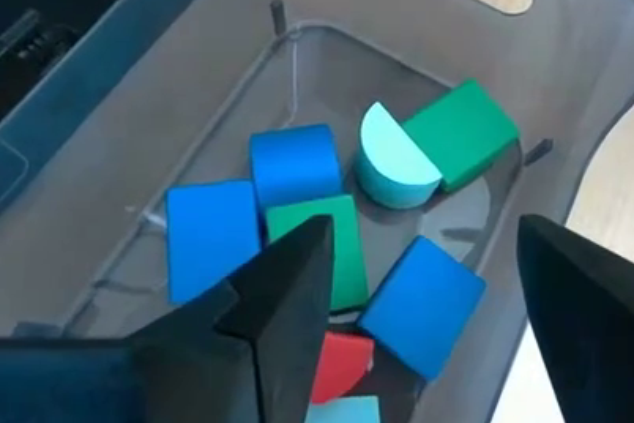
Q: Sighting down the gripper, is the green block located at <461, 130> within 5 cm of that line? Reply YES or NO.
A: YES
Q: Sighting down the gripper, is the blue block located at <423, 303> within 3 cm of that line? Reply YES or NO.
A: NO
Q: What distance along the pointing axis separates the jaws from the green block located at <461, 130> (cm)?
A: 8.8
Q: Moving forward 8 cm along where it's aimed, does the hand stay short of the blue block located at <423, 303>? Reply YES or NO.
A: NO
